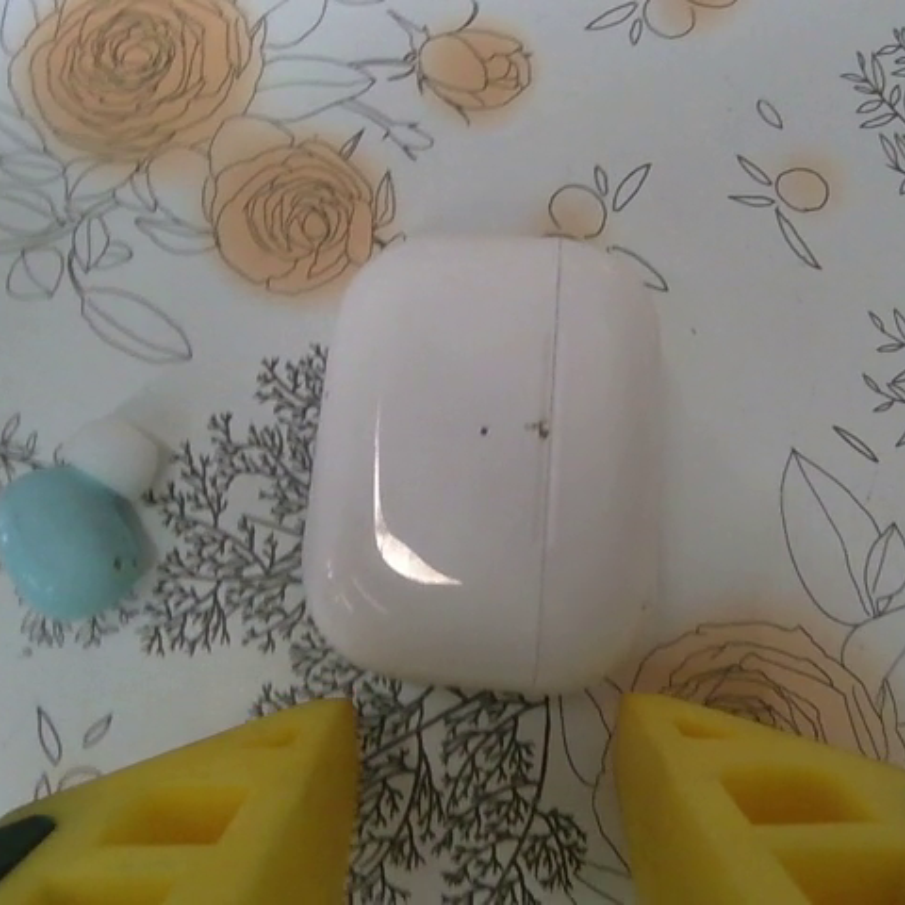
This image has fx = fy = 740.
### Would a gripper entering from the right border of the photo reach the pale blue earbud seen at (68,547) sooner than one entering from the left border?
No.

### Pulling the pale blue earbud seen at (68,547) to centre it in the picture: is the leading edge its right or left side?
Right.

